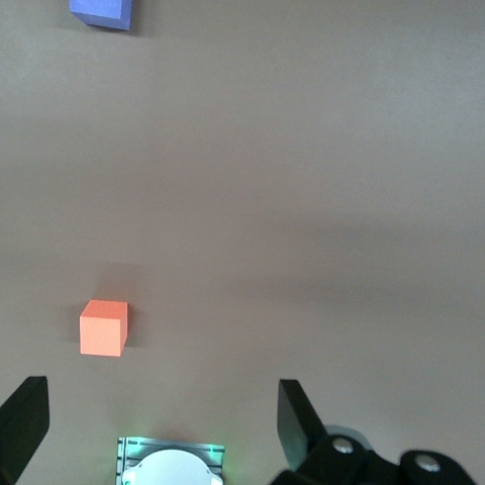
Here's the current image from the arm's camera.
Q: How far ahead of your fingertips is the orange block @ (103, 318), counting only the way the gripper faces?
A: approximately 406 millimeters
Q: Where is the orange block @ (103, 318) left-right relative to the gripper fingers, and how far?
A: left 117 millimeters
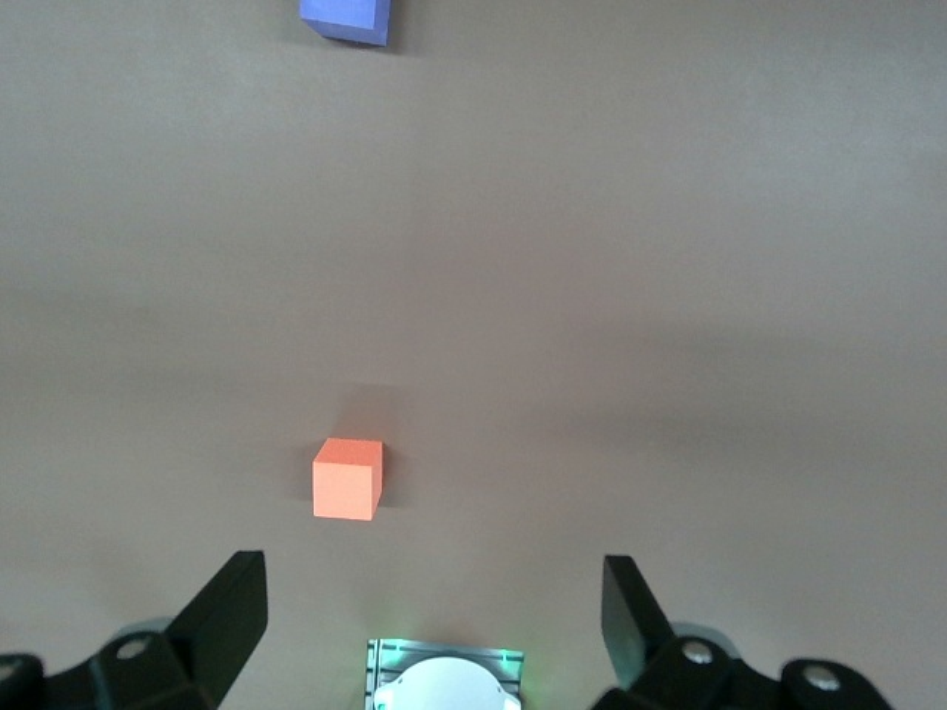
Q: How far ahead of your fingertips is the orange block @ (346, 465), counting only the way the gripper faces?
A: approximately 409 millimeters
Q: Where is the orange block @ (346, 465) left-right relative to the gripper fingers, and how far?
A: left 117 millimeters
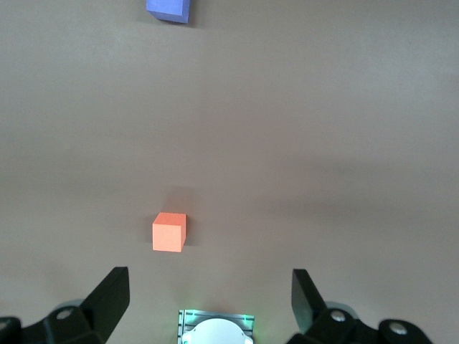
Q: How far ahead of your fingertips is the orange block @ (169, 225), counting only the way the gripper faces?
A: approximately 411 millimeters
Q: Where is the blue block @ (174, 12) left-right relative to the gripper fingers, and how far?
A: left 80 millimeters
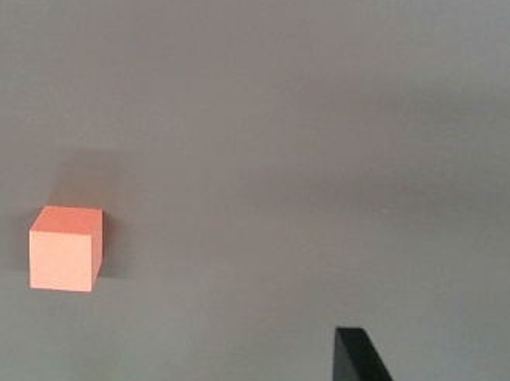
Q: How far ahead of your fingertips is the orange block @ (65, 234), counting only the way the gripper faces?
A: approximately 408 millimeters
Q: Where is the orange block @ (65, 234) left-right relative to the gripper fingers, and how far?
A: left 117 millimeters
